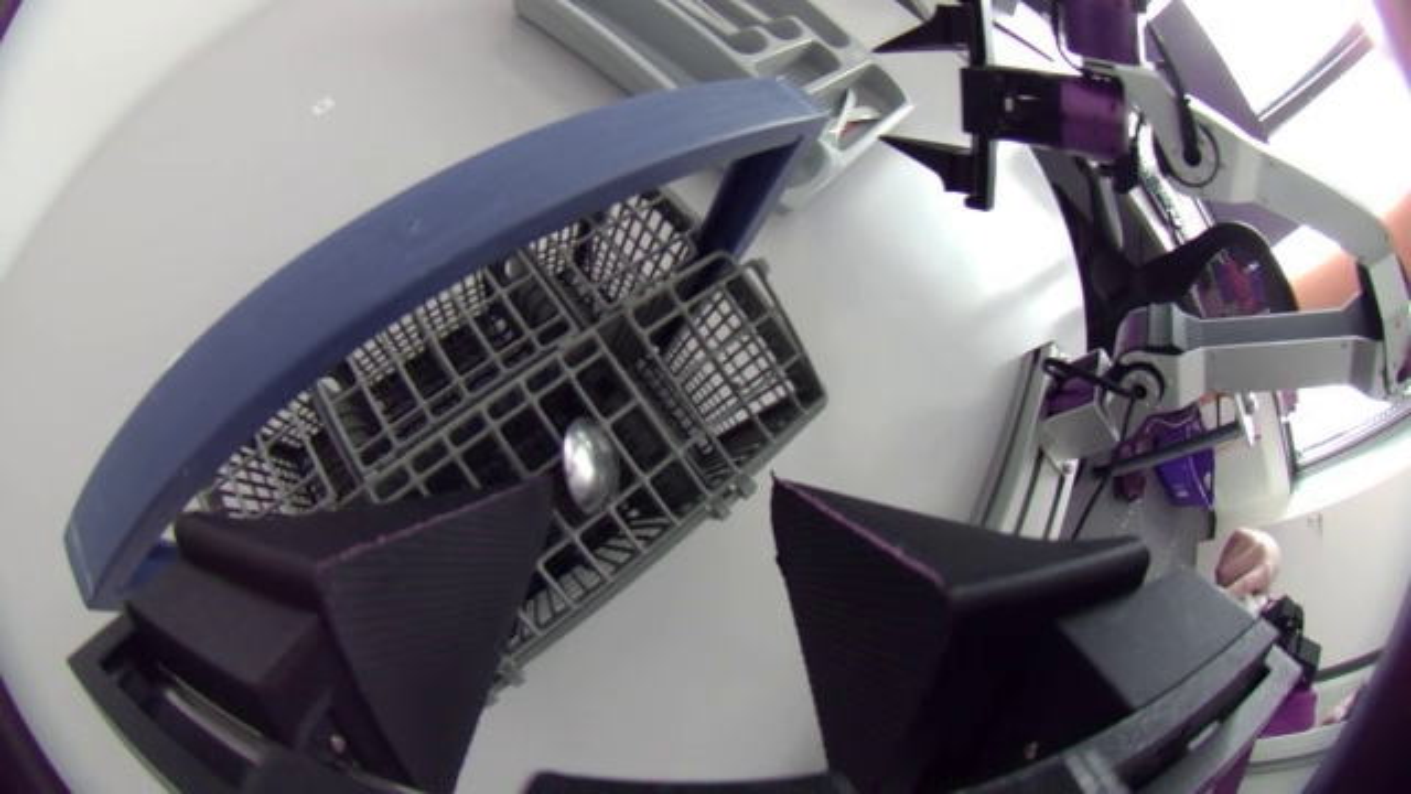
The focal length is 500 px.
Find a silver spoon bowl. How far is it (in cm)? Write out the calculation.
Pixel: (587, 459)
Edge pixels: (581, 420), (600, 513)
Size in pixels = sqrt((600 - 581)^2 + (513 - 420)^2) = 95 px
Physical size: about 2.7 cm
Distance = focal length * physical size / size in pixels = 500 * 2.7 / 95 = 14.2 cm
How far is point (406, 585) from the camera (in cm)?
5.3
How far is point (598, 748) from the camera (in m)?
0.22
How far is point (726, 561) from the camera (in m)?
0.28
